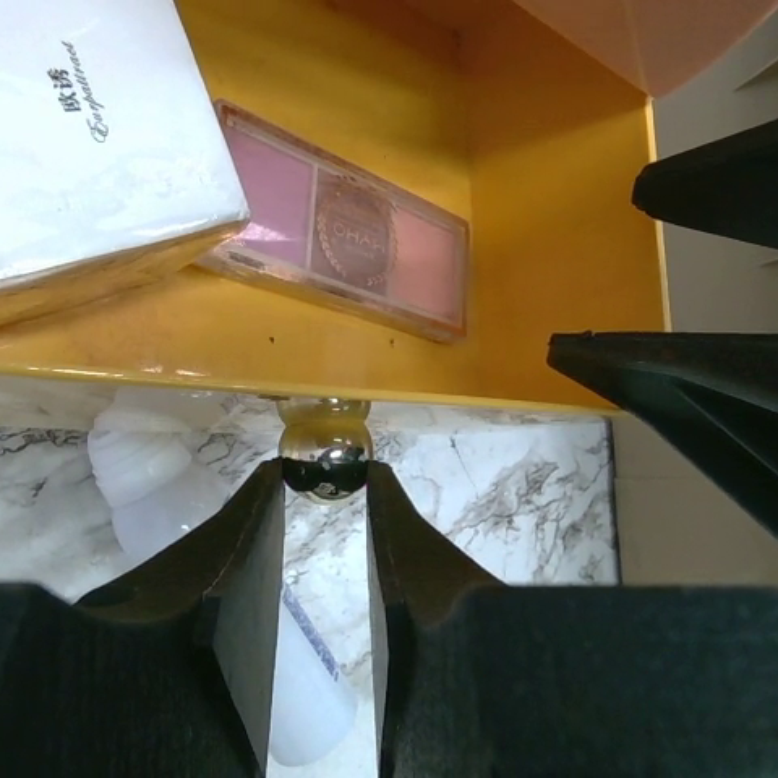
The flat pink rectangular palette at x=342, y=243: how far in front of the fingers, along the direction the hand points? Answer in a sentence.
Measured along the approach axis, the fingertips are short of the flat pink rectangular palette at x=342, y=243 by 8.4 cm.
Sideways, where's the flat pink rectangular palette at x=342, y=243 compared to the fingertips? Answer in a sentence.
In the left-right direction, the flat pink rectangular palette at x=342, y=243 is displaced from the claw by 0.3 cm right.
